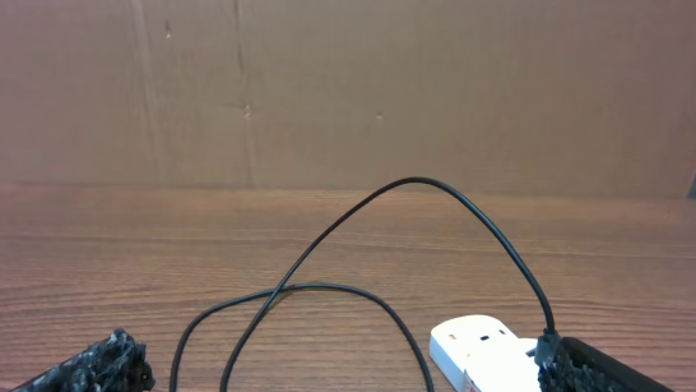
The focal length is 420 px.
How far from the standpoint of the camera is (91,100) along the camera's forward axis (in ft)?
2.010

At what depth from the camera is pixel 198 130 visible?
2.036 feet

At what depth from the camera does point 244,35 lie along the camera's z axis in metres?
0.567

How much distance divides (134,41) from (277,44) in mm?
200

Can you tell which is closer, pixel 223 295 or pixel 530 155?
pixel 223 295

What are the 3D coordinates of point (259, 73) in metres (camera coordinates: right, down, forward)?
(-0.124, -0.171, 0.585)

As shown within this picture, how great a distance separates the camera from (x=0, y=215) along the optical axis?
0.562m

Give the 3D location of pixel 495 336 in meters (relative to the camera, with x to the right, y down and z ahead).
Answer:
(0.114, 0.109, 0.316)

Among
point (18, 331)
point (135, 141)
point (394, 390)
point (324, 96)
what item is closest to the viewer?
point (394, 390)

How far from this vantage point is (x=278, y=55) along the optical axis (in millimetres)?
574

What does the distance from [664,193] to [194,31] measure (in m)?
0.726

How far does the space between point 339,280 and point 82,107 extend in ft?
1.585

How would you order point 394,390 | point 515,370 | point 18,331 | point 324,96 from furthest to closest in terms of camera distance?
point 324,96 → point 18,331 → point 394,390 → point 515,370

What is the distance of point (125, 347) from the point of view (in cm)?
8.6

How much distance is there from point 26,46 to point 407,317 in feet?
2.098

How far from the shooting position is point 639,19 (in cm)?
53.2

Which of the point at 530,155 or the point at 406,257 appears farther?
the point at 530,155

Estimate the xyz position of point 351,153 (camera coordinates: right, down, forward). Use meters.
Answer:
(0.005, -0.062, 0.620)

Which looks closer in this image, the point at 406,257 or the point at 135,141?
the point at 406,257

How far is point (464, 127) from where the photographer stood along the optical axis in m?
0.596

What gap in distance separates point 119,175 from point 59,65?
0.173 m

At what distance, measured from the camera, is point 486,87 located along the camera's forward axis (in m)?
0.574

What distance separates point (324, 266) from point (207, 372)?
0.167m
